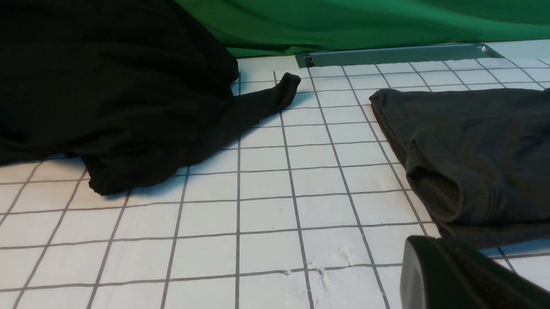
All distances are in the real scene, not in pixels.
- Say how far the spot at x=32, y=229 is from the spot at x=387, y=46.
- 51.6 cm
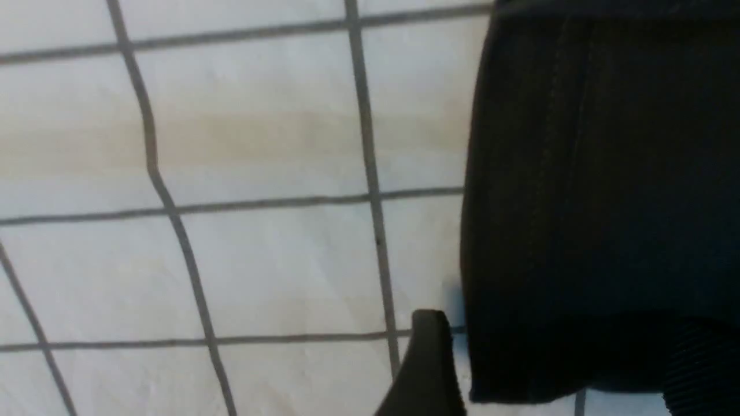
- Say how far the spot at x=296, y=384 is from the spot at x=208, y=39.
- 10.8 cm
